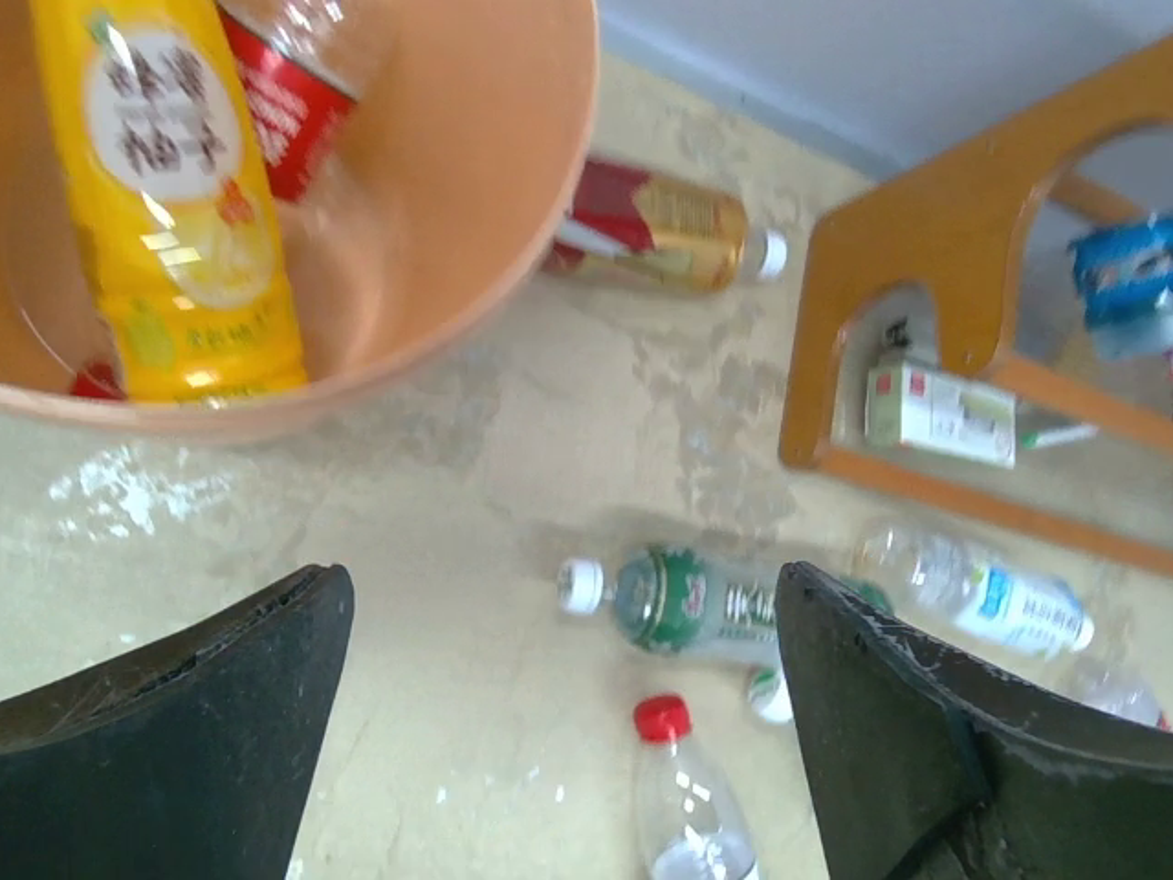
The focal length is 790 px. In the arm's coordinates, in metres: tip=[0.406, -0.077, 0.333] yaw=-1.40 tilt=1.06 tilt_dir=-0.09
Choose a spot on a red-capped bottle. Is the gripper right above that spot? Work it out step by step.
Red-capped bottle: pixel (312, 44)
Where the gripper would land: (341, 571)
Gap right in the picture: about -0.041 m
Gap up in the picture: about 0.207 m
Picture right, in the arm's axes = (cos(yaw), sin(yaw)) = (cos(-1.40), sin(-1.40)) = (0.170, -0.985)
Picture up, in the arm's axes = (-sin(yaw), cos(yaw)) = (0.985, 0.170)
Move = gap right * picture right + gap up * picture up = -0.041 * (0.170, -0.985) + 0.207 * (0.985, 0.170) = (0.197, 0.076) m
Target = tip + move = (0.406, -0.077) + (0.197, 0.076) = (0.603, -0.001) m
Distance to move = sqrt(0.197^2 + 0.076^2) = 0.211 m
Lined up (within 0.02 m)? 0.211 >= 0.02, so no
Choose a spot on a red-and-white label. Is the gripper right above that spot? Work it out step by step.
Red-and-white label: pixel (301, 109)
Where the gripper would land: (341, 571)
Gap right in the picture: about -0.043 m
Gap up in the picture: about 0.185 m
Picture right, in the arm's axes = (cos(yaw), sin(yaw)) = (cos(-1.40), sin(-1.40)) = (0.170, -0.985)
Picture up, in the arm's axes = (-sin(yaw), cos(yaw)) = (0.985, 0.170)
Move = gap right * picture right + gap up * picture up = -0.043 * (0.170, -0.985) + 0.185 * (0.985, 0.170) = (0.175, 0.074) m
Target = tip + move = (0.406, -0.077) + (0.175, 0.074) = (0.581, -0.003) m
Distance to move = sqrt(0.175^2 + 0.074^2) = 0.190 m
Lined up (within 0.02 m)? 0.190 >= 0.02, so no
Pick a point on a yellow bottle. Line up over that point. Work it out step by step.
Yellow bottle: pixel (145, 96)
Where the gripper would land: (341, 571)
Gap right in the picture: about -0.092 m
Gap up in the picture: about 0.151 m
Picture right, in the arm's axes = (cos(yaw), sin(yaw)) = (cos(-1.40), sin(-1.40)) = (0.170, -0.985)
Picture up, in the arm's axes = (-sin(yaw), cos(yaw)) = (0.985, 0.170)
Move = gap right * picture right + gap up * picture up = -0.092 * (0.170, -0.985) + 0.151 * (0.985, 0.170) = (0.133, 0.116) m
Target = tip + move = (0.406, -0.077) + (0.133, 0.116) = (0.539, 0.039) m
Distance to move = sqrt(0.133^2 + 0.116^2) = 0.176 m
Lined up already (within 0.02 m)? 0.176 >= 0.02, so no
